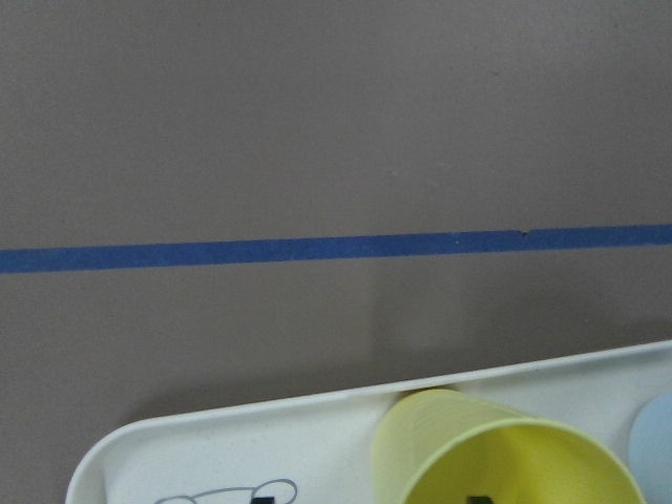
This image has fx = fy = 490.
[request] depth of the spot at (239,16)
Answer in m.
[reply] It's 0.218 m away.
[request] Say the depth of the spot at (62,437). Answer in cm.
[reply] It's about 20.0 cm away.
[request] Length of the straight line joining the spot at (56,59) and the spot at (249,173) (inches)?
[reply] Looks like 3.8 in.
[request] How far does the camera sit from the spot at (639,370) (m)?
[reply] Its depth is about 0.224 m.
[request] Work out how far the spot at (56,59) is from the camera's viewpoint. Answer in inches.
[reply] Close to 8.2 in.
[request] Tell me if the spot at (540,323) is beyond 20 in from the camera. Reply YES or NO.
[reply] NO
